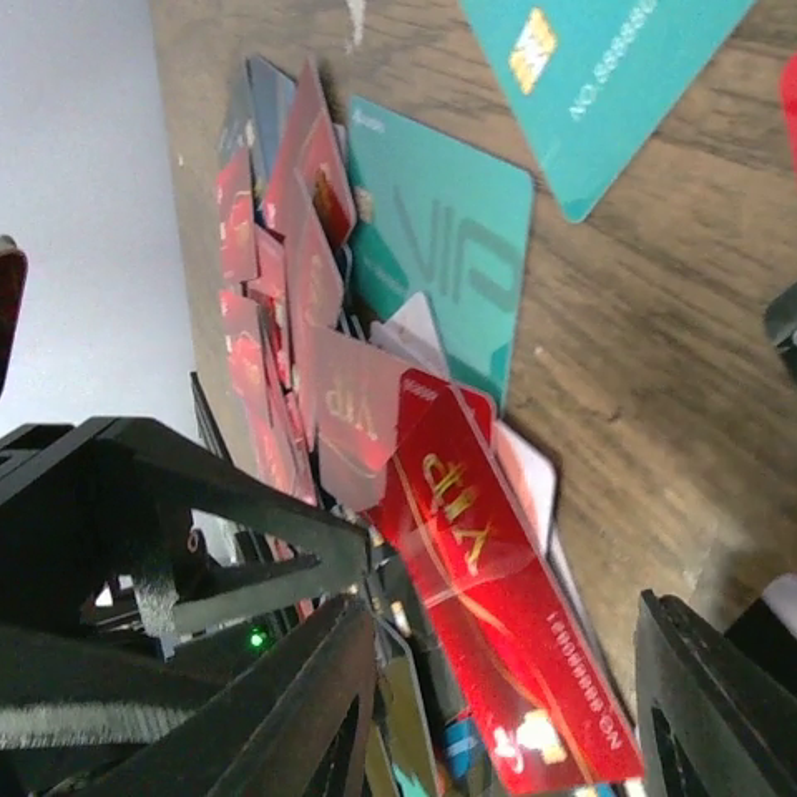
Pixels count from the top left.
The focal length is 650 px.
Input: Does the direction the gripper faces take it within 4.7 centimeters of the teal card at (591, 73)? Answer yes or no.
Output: No.
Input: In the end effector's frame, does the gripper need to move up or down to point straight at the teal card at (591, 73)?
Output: up
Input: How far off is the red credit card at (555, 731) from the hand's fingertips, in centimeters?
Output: 5.5
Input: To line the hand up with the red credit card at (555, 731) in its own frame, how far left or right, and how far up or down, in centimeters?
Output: right 1.1; down 4.9
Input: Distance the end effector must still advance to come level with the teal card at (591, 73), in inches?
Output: 1.4
